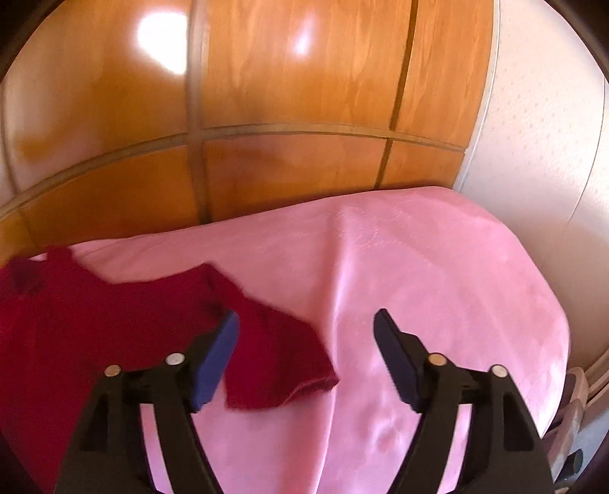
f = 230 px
Check: the surface at [196, 97] nearer than 6 inches to camera? Yes or no?
=> No
What's the distance to the surface at [230, 79] from the camera position?
=> Approximately 10.2 inches
Tell me the distance from the viewpoint to the surface at [317, 439].
=> Approximately 5.2 inches
Give me the depth of the surface at [147, 169].
=> Approximately 11.9 inches
Please tell me the depth of the surface at [309, 398] as seen from the camera.
=> Approximately 6.3 inches
distance from camera to the surface at [373, 166]?
=> Approximately 18.9 inches
camera to the surface at [229, 271] distance pls
=> Approximately 9.9 inches
